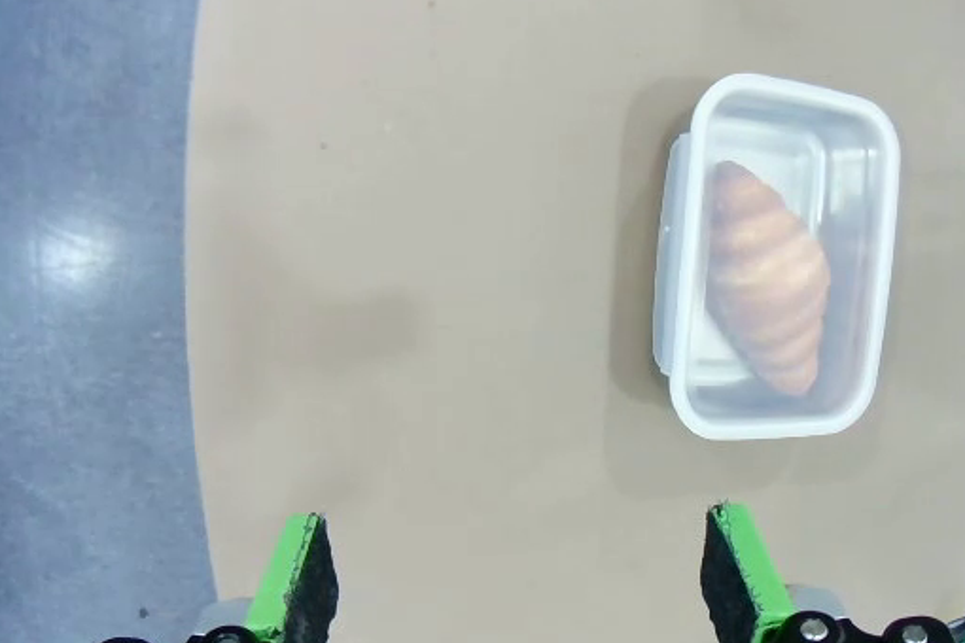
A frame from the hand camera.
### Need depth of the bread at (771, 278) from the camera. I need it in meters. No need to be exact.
Depth: 0.41 meters.

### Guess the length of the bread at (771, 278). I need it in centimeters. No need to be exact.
About 12 centimeters, I think.

